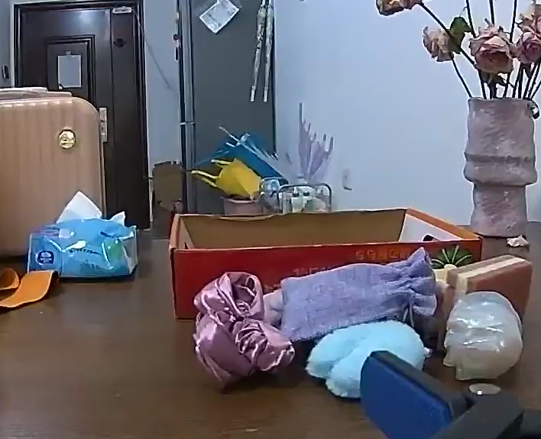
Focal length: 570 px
farther from camera: the point at (166, 385) than the point at (438, 159)?
No.
Which lies at the greater depth: the point at (72, 405) or the point at (506, 8)?
point at (506, 8)
How far are the point at (226, 362) and the point at (29, 40) from each other (m)?
5.085
Pick the nearer of the point at (29, 40) and the point at (236, 339).
point at (236, 339)
